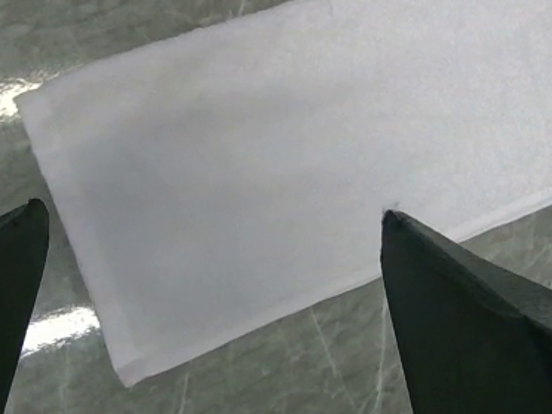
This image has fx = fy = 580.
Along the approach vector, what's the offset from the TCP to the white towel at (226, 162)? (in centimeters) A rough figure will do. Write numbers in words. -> Thirteen centimetres.
